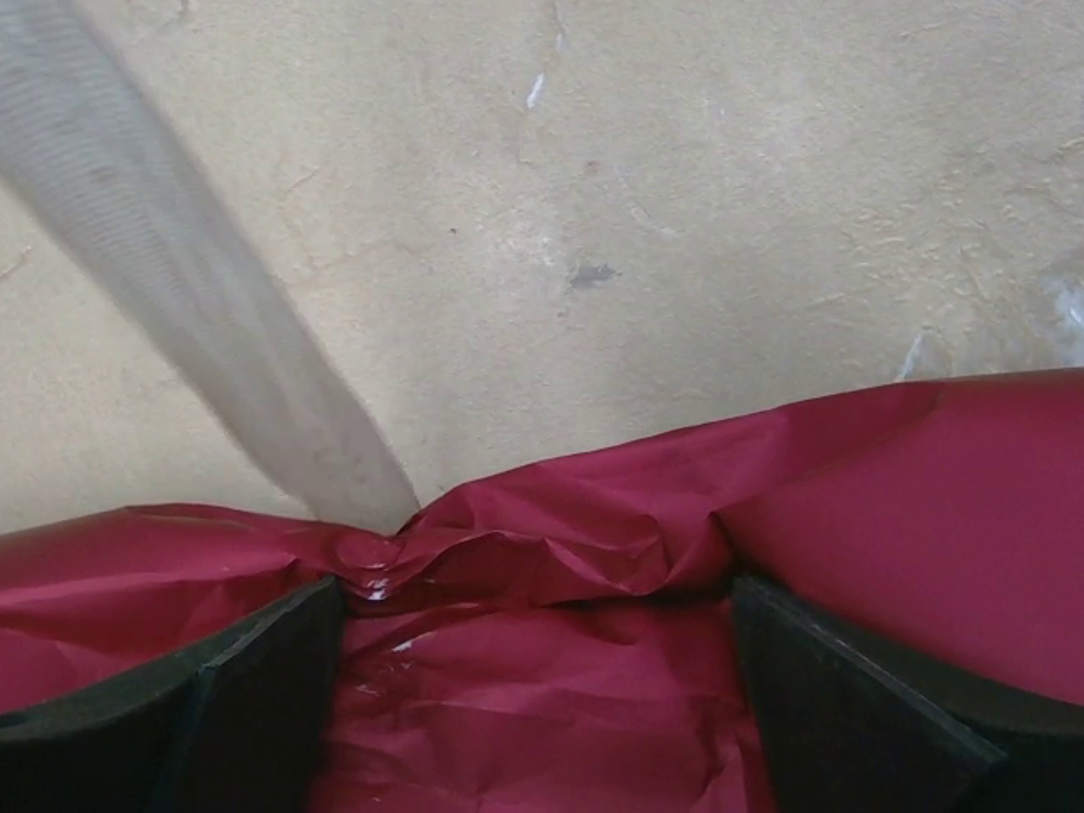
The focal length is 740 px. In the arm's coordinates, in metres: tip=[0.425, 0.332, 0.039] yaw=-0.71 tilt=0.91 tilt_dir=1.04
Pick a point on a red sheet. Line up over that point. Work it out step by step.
Red sheet: at (1006, 515)
Going straight down, the gripper lands at: (541, 594)
Offset right in the picture: about 0.081 m
Offset up in the picture: about 0.015 m
Picture right, in the arm's axes = (cos(yaw), sin(yaw)) = (cos(-0.71), sin(-0.71)) = (0.758, -0.652)
Picture up, in the arm's axes = (-sin(yaw), cos(yaw)) = (0.652, 0.758)
Move = offset right * picture right + offset up * picture up = 0.081 * (0.758, -0.652) + 0.015 * (0.652, 0.758) = (0.071, -0.041) m
New position = tip + move = (0.425, 0.332) + (0.071, -0.041) = (0.496, 0.291) m
Distance to move = sqrt(0.071^2 + (-0.041)^2) = 0.082 m
Lined up already (within 0.02 m)? 0.082 >= 0.02, so no
